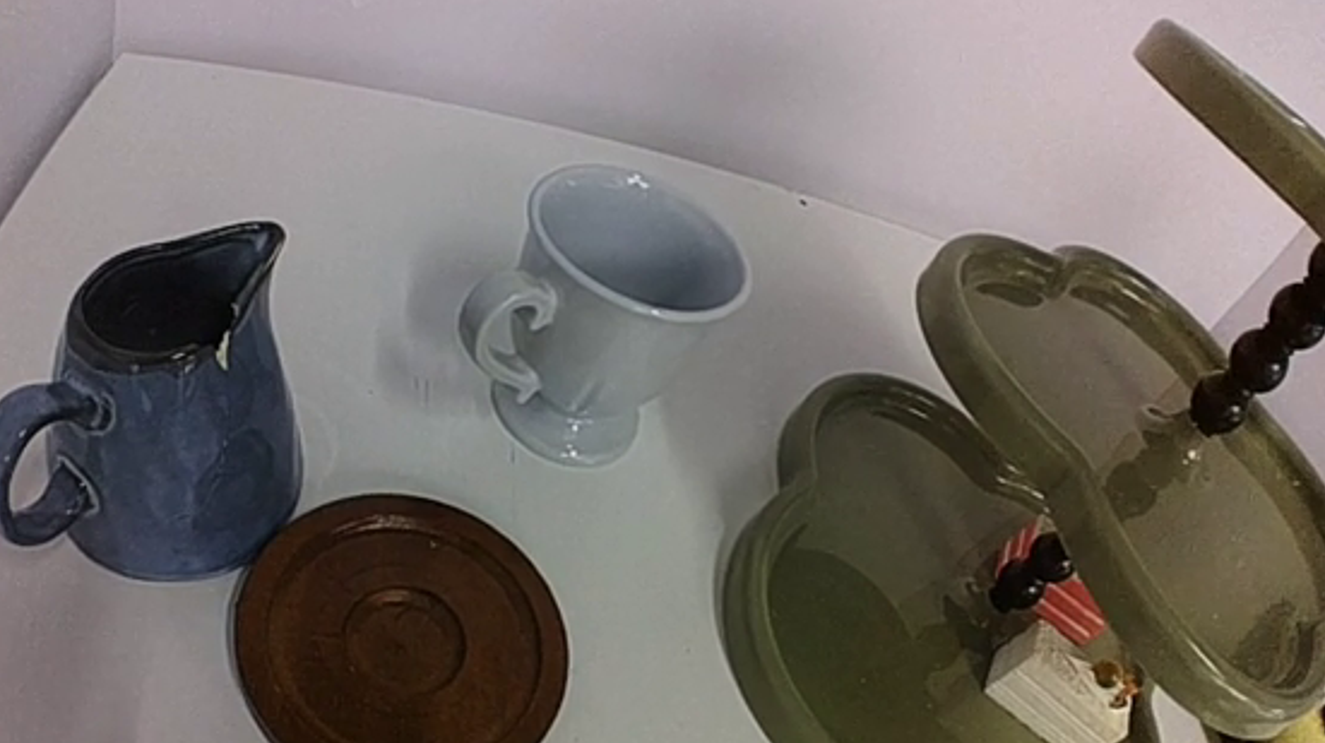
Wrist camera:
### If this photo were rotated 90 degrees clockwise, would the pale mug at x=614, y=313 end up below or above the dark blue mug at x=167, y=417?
below

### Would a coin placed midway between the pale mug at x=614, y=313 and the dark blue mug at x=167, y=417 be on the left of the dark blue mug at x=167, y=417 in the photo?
no

